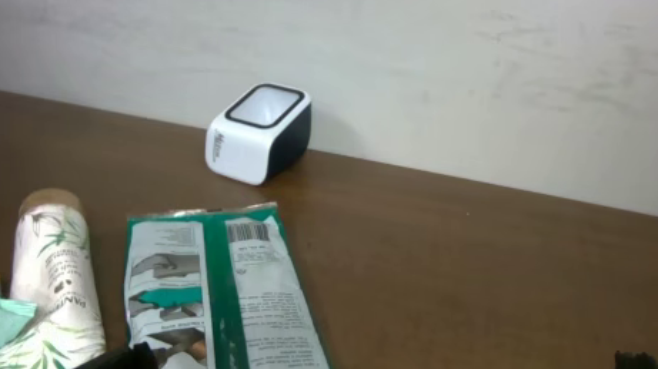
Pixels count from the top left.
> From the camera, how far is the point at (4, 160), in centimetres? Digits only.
57.7
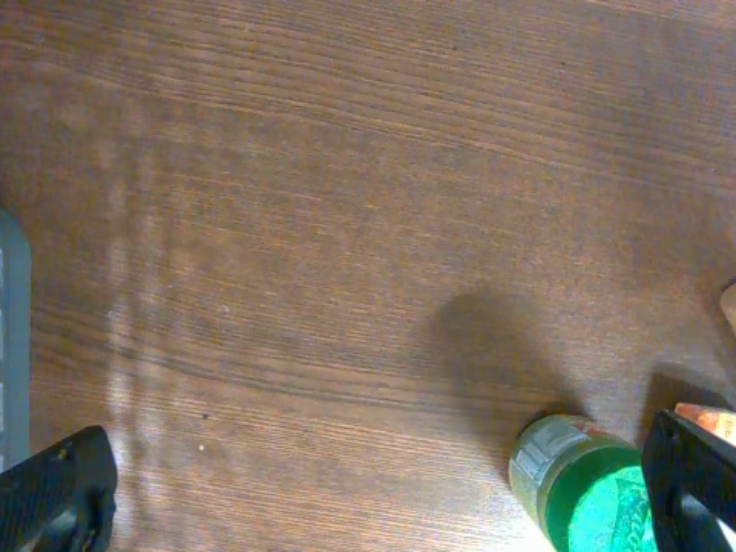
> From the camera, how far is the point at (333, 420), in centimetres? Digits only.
30.0
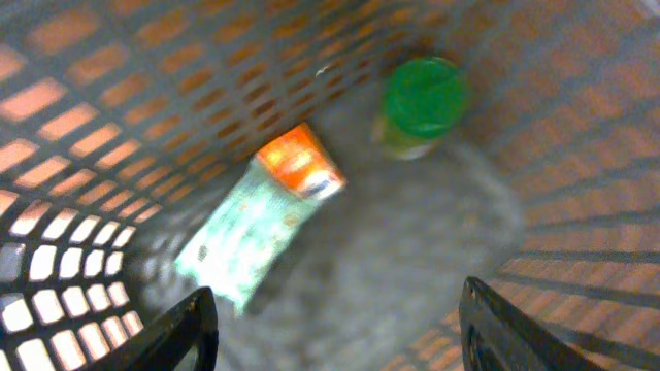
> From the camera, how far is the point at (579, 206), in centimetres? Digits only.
26.9
